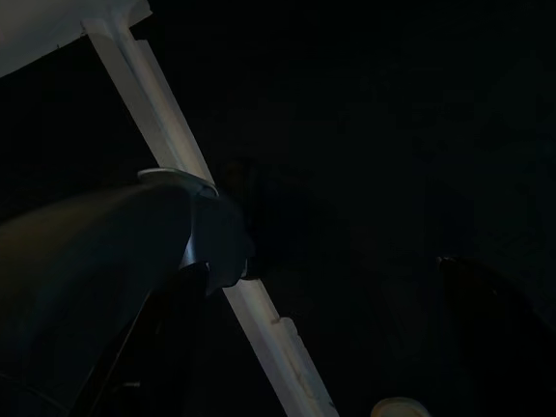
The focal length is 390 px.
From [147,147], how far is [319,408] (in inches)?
20.83

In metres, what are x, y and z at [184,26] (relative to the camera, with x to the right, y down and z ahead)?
(-0.139, -0.272, 0.589)

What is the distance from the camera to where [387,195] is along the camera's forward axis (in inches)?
24.33

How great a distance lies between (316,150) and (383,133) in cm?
10.7

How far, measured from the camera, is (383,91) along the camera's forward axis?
592 millimetres

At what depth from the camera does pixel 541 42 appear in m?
0.572

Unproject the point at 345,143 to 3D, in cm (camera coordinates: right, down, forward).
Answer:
(10.4, -10.1, 60.7)

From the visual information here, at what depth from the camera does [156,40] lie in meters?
0.599

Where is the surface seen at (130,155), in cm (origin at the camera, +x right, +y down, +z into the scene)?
(-23.5, -8.4, 63.6)

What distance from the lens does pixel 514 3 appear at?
0.563 m

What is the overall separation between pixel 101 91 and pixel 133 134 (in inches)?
3.22

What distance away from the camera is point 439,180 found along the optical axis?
0.611 meters

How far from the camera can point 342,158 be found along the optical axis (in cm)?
61.2

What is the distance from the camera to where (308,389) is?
68.2cm

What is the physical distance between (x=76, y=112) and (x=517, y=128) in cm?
68.7

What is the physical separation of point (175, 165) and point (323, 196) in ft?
0.790

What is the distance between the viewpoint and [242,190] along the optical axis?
619 millimetres

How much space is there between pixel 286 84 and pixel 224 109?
0.335 feet
